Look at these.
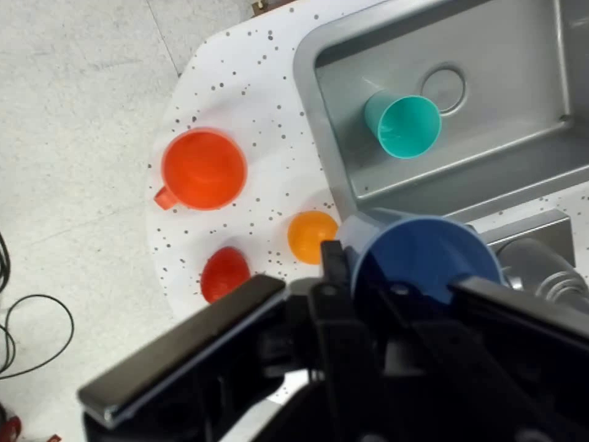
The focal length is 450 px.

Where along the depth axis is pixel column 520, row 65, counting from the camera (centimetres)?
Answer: approx. 40.4 cm
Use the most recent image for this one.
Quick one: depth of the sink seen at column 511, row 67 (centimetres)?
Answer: approx. 40.5 cm
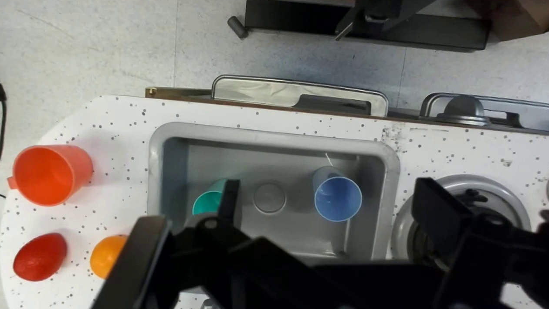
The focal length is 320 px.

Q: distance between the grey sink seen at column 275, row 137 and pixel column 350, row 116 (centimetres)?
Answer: approx. 7.7 cm
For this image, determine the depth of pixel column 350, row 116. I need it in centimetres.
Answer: approx. 31.6 cm
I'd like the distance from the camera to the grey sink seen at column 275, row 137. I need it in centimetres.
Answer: approx. 32.2 cm
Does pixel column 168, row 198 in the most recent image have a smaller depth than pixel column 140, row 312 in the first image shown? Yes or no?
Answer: yes
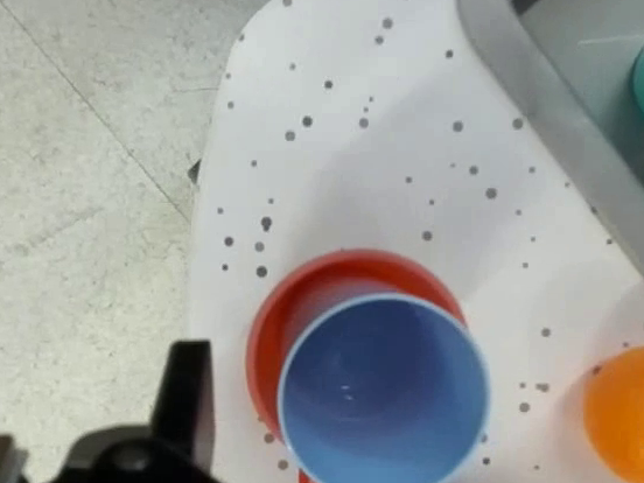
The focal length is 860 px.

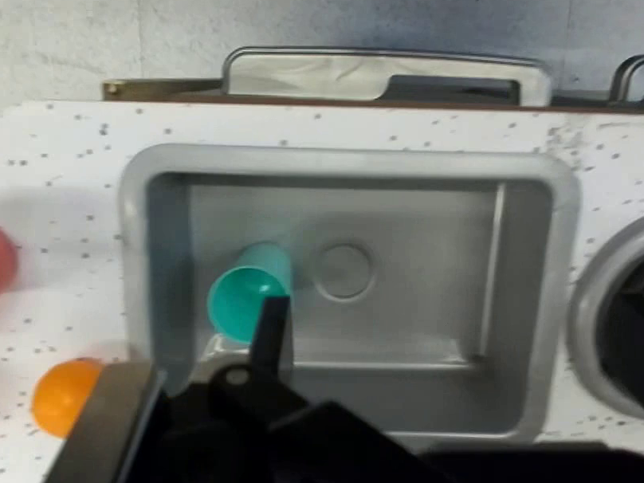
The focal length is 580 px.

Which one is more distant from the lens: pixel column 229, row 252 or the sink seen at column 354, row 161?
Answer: pixel column 229, row 252
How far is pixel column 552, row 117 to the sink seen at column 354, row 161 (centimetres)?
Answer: approx. 10.7 cm
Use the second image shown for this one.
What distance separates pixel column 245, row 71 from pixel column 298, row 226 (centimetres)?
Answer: approx. 55.1 cm
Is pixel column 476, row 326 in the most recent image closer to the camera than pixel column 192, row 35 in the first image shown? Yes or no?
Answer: yes
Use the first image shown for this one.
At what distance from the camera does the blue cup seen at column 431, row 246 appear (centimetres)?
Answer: approx. 18.3 cm
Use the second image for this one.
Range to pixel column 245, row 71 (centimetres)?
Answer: approx. 84.5 cm
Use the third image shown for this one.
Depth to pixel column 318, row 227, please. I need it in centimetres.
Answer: approx. 26.1 cm
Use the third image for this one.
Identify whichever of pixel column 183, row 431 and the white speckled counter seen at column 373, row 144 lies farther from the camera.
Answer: the white speckled counter seen at column 373, row 144
